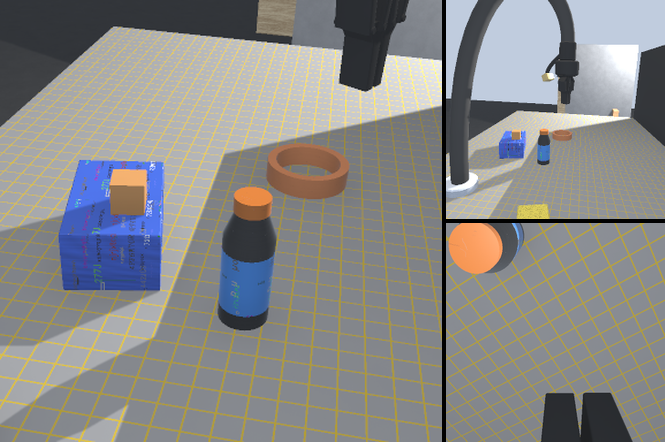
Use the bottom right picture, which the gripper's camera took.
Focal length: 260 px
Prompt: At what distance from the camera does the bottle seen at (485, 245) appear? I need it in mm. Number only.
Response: 153

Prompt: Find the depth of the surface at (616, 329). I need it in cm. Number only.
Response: 30.9

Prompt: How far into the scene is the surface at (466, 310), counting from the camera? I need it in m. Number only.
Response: 0.292

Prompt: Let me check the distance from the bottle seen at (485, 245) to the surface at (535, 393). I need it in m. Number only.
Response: 0.230

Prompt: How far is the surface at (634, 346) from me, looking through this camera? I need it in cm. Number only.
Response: 32.0

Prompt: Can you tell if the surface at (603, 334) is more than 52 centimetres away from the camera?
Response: no

